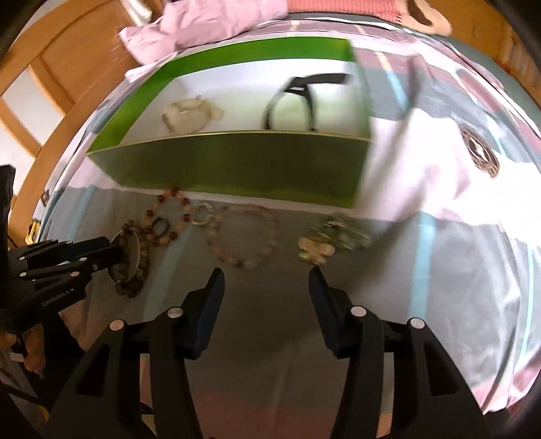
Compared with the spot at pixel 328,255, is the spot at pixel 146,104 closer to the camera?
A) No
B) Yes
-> A
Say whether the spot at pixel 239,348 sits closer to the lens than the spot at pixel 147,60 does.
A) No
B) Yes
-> B
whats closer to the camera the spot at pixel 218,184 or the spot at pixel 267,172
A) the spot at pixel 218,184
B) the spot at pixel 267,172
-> B
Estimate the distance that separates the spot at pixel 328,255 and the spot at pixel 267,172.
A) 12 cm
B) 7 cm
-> B
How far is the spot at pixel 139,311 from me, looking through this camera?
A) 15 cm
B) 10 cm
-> A
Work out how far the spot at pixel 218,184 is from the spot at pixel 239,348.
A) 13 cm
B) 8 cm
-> A
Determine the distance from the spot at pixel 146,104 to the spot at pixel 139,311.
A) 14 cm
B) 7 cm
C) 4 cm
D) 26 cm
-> D
